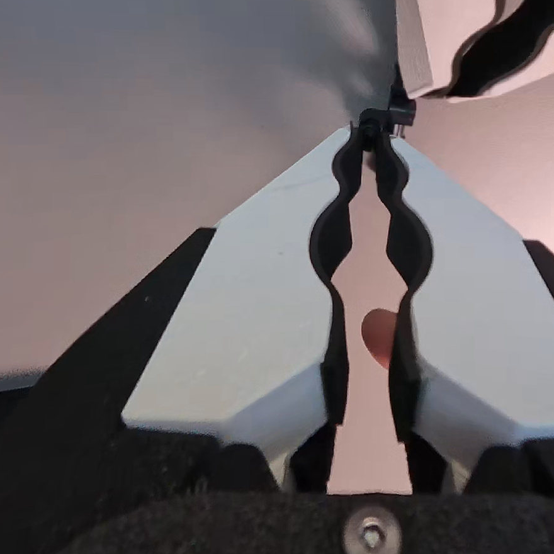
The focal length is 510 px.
pixel [105, 305] vs pixel [103, 500] depth delta: 15.5 cm.
pixel [100, 447] camera distance: 7.1 cm.
distance from camera to pixel [340, 339]: 7.8 cm.
pixel [231, 328] distance from viewpoint: 8.2 cm.
